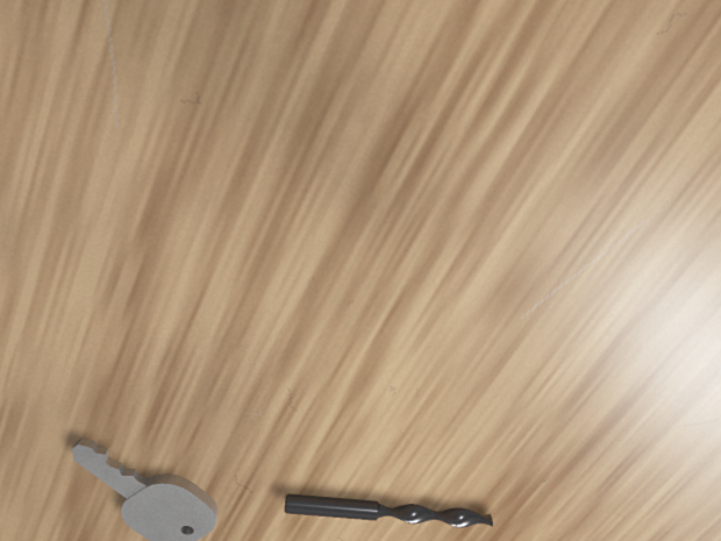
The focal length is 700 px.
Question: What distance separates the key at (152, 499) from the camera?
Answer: 202 millimeters

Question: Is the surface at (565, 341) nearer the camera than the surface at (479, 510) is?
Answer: Yes

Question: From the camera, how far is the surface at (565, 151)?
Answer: 149 millimeters

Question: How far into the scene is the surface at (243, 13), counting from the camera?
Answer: 136 millimeters

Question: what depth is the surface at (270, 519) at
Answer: 211 millimeters

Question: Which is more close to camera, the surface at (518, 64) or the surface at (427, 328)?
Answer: The surface at (518, 64)

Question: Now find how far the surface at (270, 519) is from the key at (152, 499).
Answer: 35 millimeters

